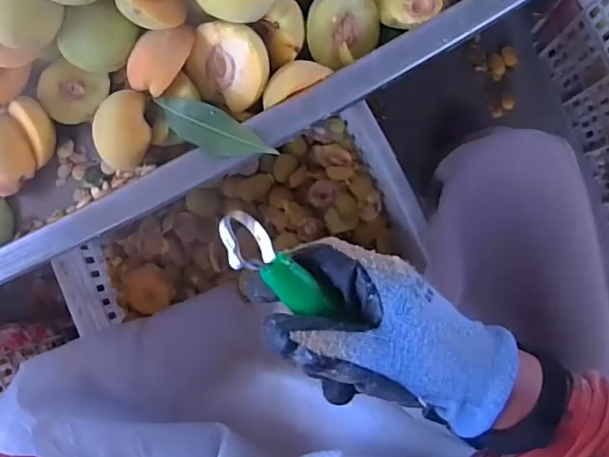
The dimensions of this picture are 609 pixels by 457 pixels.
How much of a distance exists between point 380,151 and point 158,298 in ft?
0.935

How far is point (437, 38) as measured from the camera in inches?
14.52

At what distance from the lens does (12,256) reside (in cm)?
35.5

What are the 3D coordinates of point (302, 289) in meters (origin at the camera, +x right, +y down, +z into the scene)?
(0.000, 0.031, 0.282)

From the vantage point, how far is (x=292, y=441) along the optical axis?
0.468 m

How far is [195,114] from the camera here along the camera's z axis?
36.0cm

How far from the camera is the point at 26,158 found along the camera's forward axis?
37.6 cm

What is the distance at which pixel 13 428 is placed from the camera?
0.422 m

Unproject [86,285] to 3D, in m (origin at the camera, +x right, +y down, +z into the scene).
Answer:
(-0.232, 0.066, 0.567)

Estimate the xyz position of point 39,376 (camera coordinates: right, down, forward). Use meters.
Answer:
(-0.245, 0.151, 0.480)

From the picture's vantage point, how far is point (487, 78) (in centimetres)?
83.9

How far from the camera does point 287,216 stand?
1.980 feet

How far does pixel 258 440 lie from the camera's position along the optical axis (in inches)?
18.54

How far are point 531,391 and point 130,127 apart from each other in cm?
31.1
